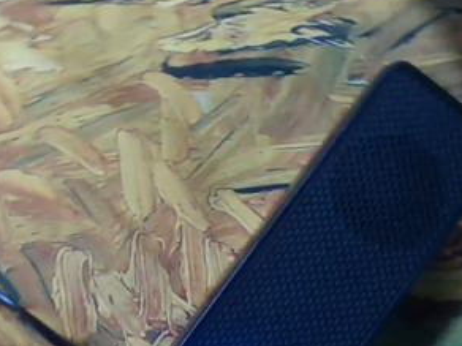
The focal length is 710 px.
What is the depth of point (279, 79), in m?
0.319
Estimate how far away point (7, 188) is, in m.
0.313
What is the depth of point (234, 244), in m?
0.317
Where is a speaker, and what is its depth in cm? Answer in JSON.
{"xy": [356, 233], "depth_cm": 26.5}
